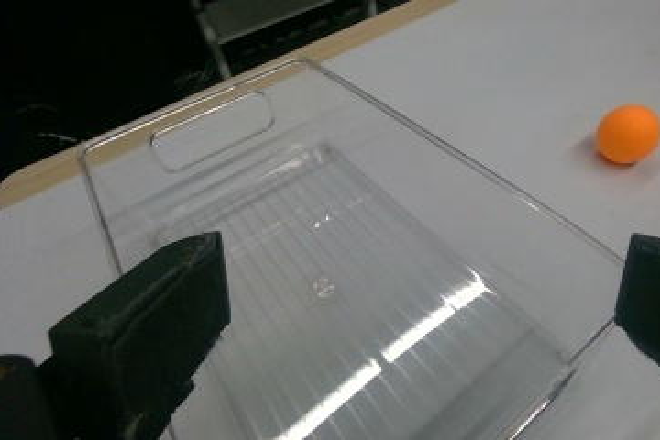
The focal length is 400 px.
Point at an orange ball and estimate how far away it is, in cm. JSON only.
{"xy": [629, 134], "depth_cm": 26.9}
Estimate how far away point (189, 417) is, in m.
0.204
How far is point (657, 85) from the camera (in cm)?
35.8
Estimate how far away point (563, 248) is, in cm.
25.2
